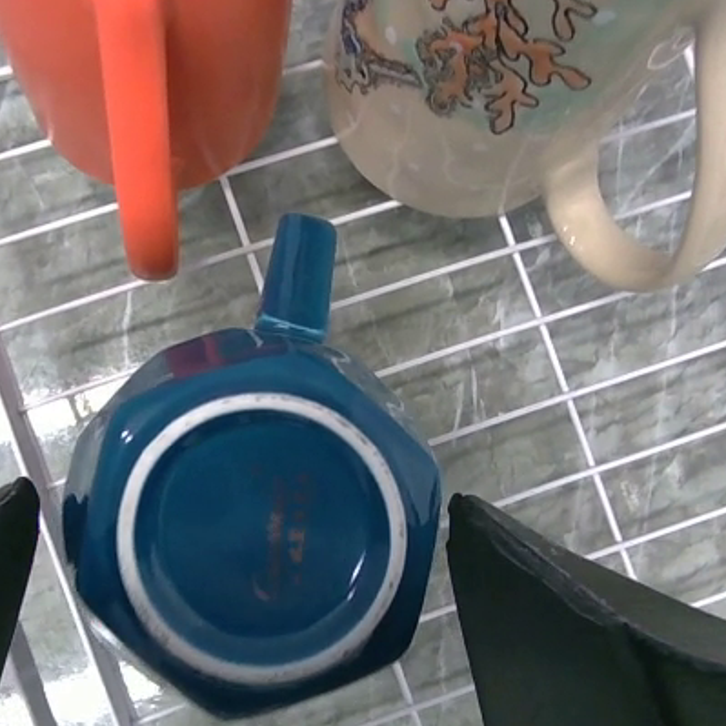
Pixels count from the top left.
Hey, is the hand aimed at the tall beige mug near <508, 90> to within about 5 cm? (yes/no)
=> No.
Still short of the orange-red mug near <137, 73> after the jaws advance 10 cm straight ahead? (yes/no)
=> No.
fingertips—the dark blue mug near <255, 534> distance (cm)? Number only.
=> 3.6
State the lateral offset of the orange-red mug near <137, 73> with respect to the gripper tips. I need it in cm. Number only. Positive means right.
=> -2.2
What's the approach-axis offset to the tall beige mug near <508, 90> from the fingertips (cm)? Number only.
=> 8.3
